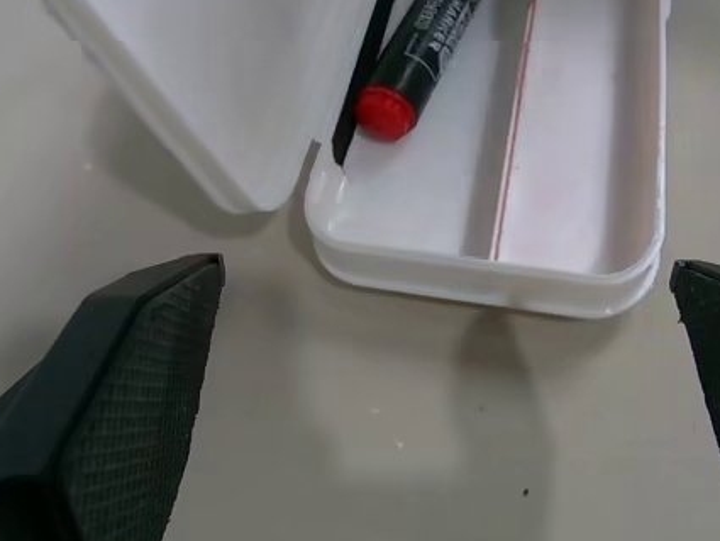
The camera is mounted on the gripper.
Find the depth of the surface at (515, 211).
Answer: 0.194 m
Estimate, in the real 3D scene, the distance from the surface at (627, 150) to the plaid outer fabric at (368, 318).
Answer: This photo doesn't show any plaid outer fabric.
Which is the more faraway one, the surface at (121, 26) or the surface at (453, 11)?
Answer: the surface at (453, 11)
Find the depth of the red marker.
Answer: 0.208 m
